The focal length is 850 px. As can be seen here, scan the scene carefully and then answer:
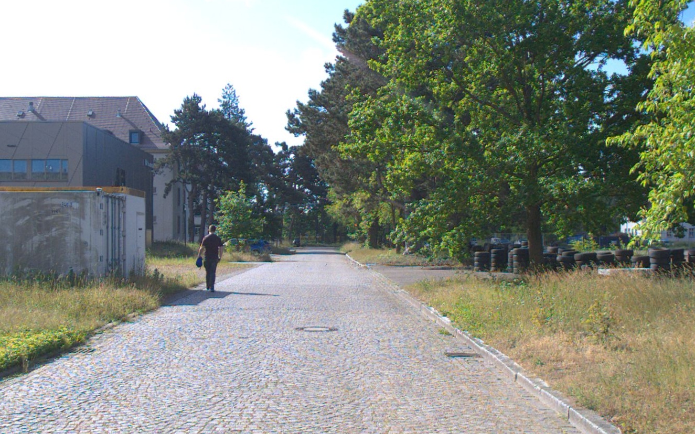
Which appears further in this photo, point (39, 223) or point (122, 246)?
point (122, 246)

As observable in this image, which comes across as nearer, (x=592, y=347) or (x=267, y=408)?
(x=267, y=408)

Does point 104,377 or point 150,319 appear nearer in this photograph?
point 104,377

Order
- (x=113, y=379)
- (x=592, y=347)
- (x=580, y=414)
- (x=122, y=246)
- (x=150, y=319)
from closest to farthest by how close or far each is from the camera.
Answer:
(x=580, y=414), (x=113, y=379), (x=592, y=347), (x=150, y=319), (x=122, y=246)

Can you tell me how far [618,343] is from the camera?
9793 millimetres

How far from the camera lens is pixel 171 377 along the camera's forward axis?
30.8 feet

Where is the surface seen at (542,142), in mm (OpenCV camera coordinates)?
(4930, -1803, 21760)

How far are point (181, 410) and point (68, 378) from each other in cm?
247

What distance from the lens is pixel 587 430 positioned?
718 cm

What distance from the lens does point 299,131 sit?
50.8 m

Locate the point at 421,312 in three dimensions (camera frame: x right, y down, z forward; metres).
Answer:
(1.63, 2.01, 18.69)

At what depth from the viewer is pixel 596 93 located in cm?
2192

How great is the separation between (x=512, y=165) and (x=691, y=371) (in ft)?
46.0

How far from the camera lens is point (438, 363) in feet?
35.2

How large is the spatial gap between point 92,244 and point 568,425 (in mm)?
16367

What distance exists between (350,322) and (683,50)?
8622mm

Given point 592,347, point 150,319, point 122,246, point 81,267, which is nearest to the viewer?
point 592,347

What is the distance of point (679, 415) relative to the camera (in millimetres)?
6663

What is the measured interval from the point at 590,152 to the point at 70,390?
15.1 m

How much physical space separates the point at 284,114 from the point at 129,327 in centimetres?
3640

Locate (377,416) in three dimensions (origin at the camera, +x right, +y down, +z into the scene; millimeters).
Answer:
(267, 1677, 7450)

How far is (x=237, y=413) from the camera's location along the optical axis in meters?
7.51

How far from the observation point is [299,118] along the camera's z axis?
53.7m
